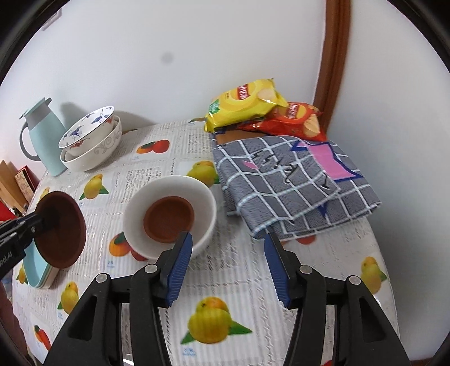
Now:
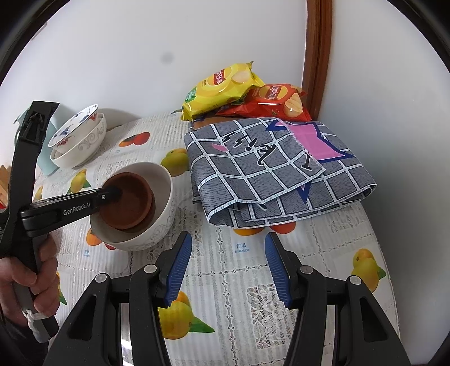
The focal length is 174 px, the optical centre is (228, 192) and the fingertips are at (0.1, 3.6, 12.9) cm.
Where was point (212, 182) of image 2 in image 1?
[253, 200]
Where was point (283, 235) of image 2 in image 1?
[305, 245]
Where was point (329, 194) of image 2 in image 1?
[343, 211]
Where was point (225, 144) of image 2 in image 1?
[254, 162]
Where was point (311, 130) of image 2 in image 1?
[327, 151]
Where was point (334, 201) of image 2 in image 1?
[347, 216]
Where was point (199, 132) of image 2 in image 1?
[229, 148]
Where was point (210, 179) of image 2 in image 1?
[250, 197]
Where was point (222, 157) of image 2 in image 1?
[254, 175]
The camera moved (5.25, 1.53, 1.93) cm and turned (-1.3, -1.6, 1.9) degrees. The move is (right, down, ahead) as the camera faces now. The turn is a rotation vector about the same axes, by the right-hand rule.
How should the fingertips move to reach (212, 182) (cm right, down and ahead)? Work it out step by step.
Same point in image 1: (253, 200)
Lens distortion: small
Without the rotation = (253, 200) rotated by (1.3, 1.6, -1.9) degrees = (258, 195)
Disparity in x = 258 − 212 = 46 px
Pixels from centre = 258 − 228 = 30 px
Depth = (focal length × move right − pixels from centre × move ahead) / disparity = (174 × 5.25 − 30 × 1.93) / 46 = (913.5 − 57.9) / 46 = 855.6 / 46 = 18.6 cm
Right of the camera = (x − centre x) × depth / focal length = (212 − 228) × 18.6 / 174 = -1.7 cm
Down from the camera = (y − centre y) × depth / focal length = (182 − 192) × 18.6 / 174 = -1.1 cm
From the fingertips = (right, down, depth) − fingertips = (-1.7, -1.1, 18.6) − (0.1, 3.6, 12.9) = (-1.8, -4.7, 5.7) cm
Would closing now pinch that exact spot? no
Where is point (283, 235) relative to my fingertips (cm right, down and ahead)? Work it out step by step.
Same point in image 1: (305, 245)
Lens distortion: too large to triangulate
Depth ≈ 20.3 cm
Right of the camera ≈ 6.7 cm
Down from the camera ≈ 5.3 cm
From the fingertips = (right, down, depth) − fingertips = (6.7, 5.3, 20.3) − (0.1, 3.6, 12.9) = (6.6, 1.7, 7.4) cm
Would closing now pinch that exact spot? no
